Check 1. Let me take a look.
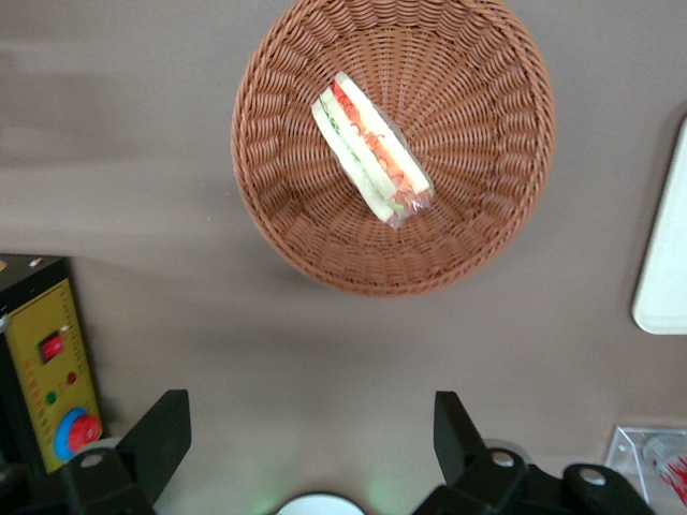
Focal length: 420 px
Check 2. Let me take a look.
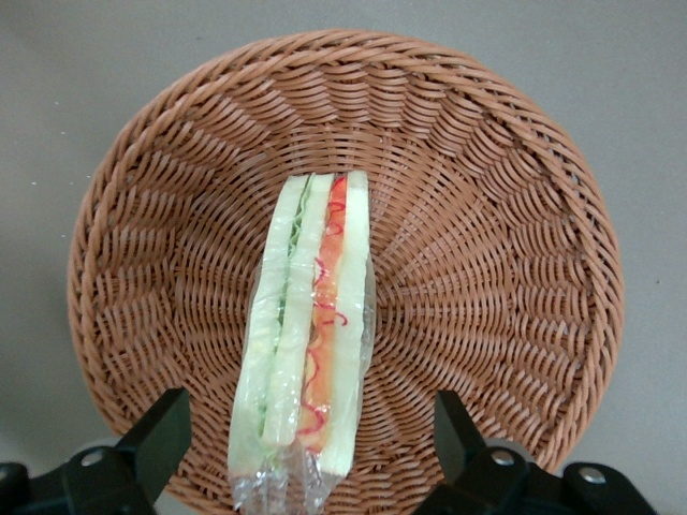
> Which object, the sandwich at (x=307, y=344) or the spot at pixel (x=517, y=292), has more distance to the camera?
The spot at pixel (x=517, y=292).
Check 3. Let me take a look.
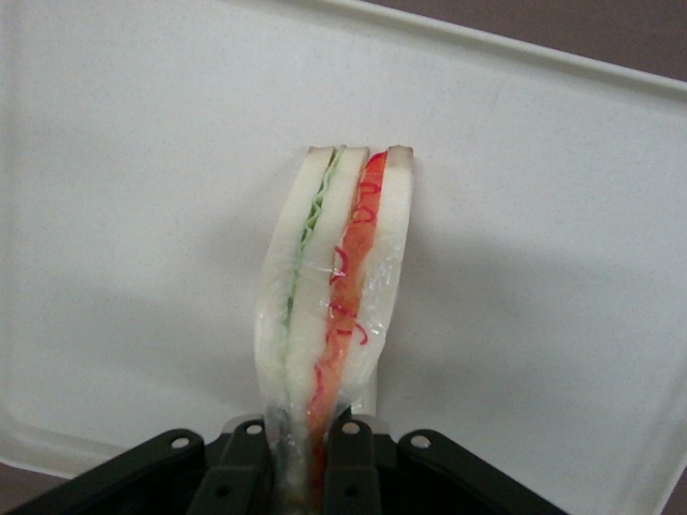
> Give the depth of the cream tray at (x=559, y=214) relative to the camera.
Approximately 193 millimeters.
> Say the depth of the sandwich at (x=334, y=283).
Approximately 145 millimeters.
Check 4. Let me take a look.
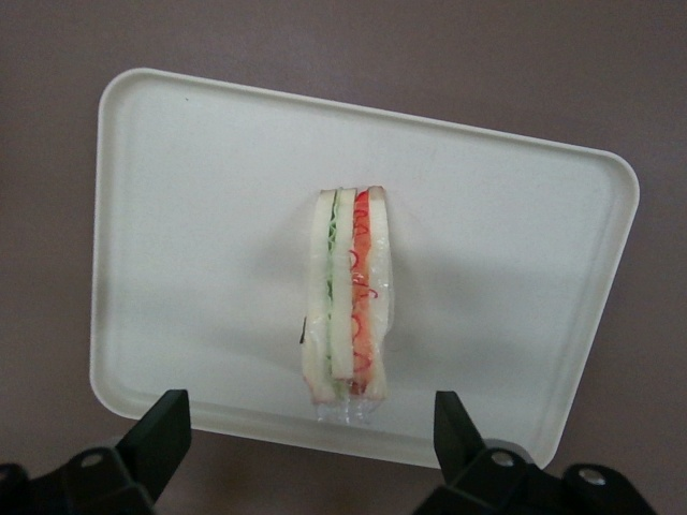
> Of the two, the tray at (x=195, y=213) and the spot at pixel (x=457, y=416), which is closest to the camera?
The spot at pixel (x=457, y=416).
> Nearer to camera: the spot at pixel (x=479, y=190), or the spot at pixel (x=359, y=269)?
The spot at pixel (x=359, y=269).
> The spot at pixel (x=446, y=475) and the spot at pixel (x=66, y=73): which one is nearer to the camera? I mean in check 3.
The spot at pixel (x=446, y=475).
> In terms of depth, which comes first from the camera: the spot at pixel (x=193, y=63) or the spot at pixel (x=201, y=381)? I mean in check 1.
The spot at pixel (x=193, y=63).
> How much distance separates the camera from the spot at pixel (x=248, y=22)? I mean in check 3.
Approximately 180 millimeters.
